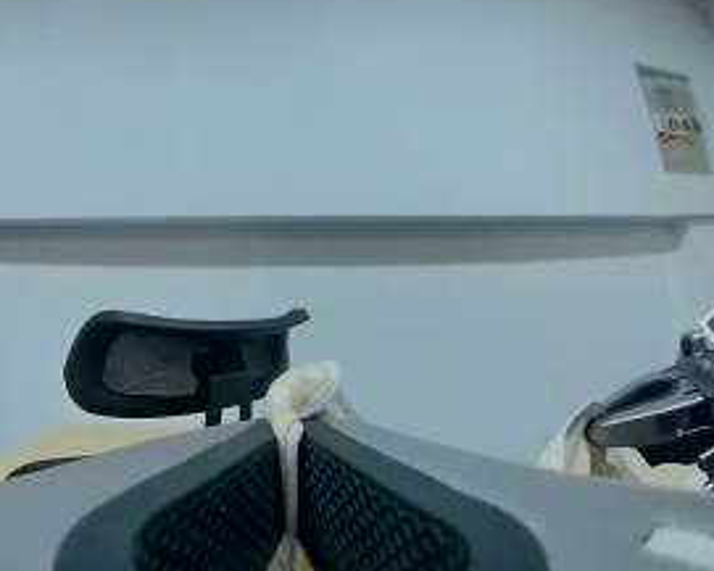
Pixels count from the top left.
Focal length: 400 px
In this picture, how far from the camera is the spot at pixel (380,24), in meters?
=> About 1.372 meters.
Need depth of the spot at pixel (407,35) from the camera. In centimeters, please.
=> Maybe 138.9 centimeters.
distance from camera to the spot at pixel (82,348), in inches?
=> The camera is 17.1 inches from the spot at pixel (82,348).
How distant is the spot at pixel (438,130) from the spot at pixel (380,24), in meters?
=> 0.495 meters
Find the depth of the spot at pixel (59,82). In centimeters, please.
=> Looks like 114.8 centimeters.
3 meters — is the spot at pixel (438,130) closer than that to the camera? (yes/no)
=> yes
